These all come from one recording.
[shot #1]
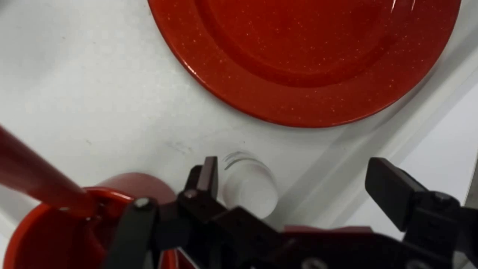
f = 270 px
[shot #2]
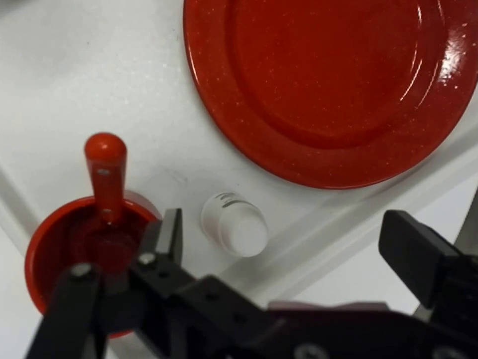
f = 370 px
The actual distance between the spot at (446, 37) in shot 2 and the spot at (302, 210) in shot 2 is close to 19.5 centimeters.
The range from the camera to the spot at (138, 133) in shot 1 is 23.1 centimeters.
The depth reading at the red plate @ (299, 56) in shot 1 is 23.6 centimeters.
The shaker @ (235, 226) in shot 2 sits 25.4 centimeters from the camera.
